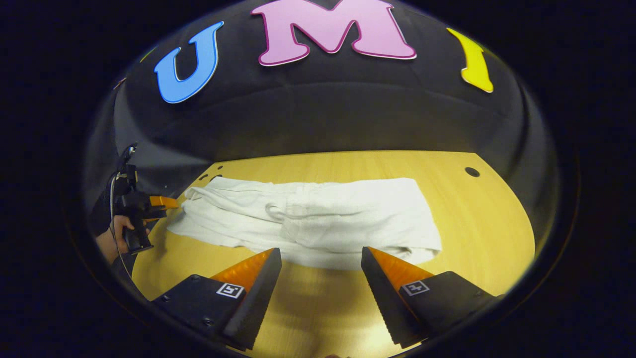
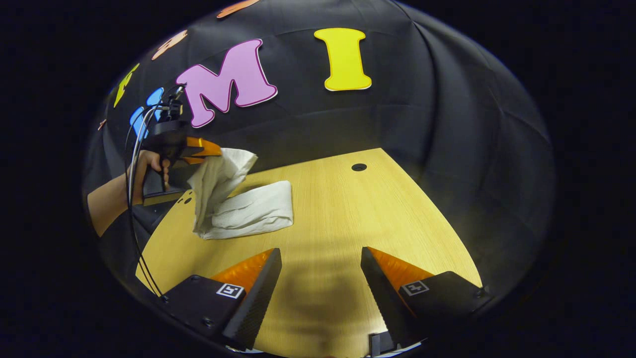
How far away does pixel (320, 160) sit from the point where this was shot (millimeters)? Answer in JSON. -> {"result_mm": 653}
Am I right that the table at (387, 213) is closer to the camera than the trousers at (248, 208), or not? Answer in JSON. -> {"result": true}
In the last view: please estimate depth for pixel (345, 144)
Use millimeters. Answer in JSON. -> {"result_mm": 629}
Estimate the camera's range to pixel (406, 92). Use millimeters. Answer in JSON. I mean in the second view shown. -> {"result_mm": 452}
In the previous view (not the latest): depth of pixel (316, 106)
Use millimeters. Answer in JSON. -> {"result_mm": 368}
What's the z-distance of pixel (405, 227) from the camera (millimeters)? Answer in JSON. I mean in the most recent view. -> {"result_mm": 306}
